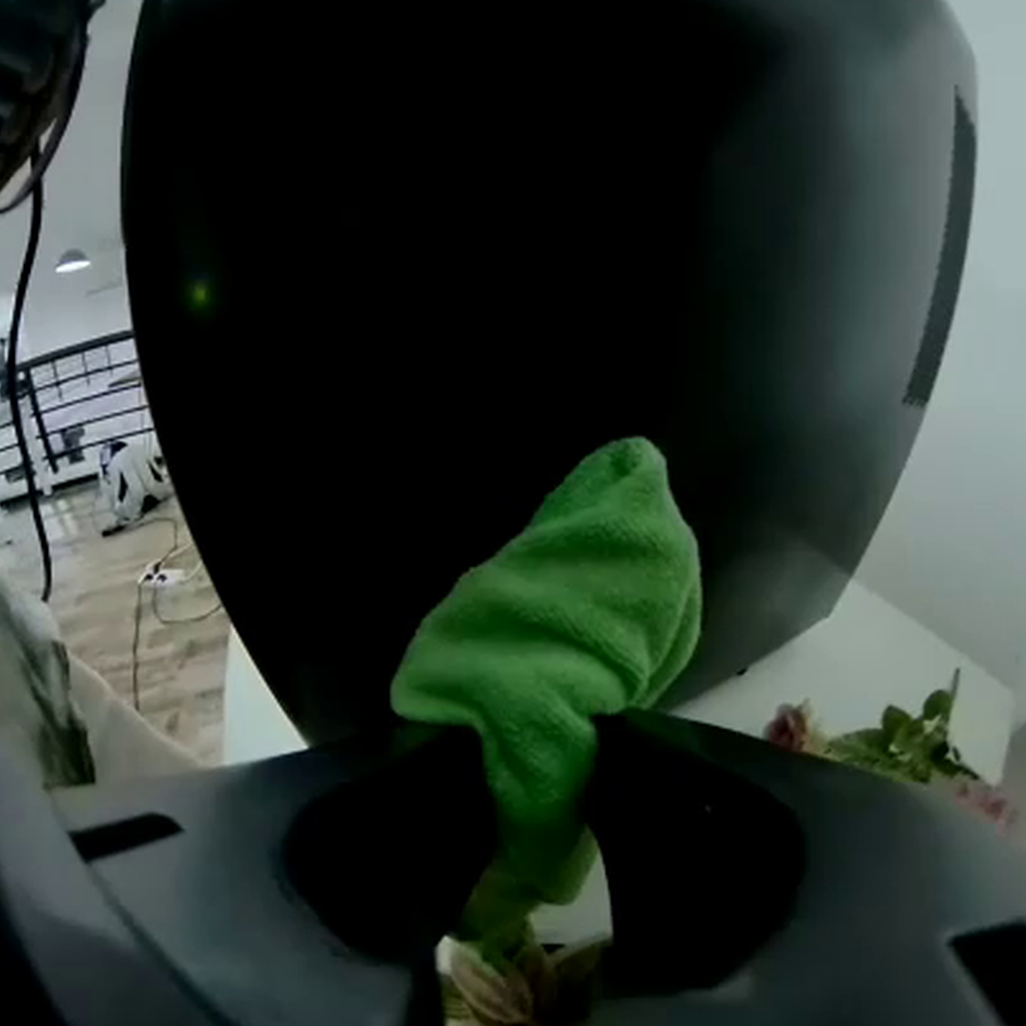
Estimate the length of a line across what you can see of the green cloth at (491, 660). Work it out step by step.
Physical size ≈ 5.0 cm
Opposite edges: (421, 627), (606, 715)
Size in the image = √((606 − 421)² + (715 − 627)²) = 205 px
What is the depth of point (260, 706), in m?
0.220
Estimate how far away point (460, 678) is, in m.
0.084
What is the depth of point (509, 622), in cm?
8.7
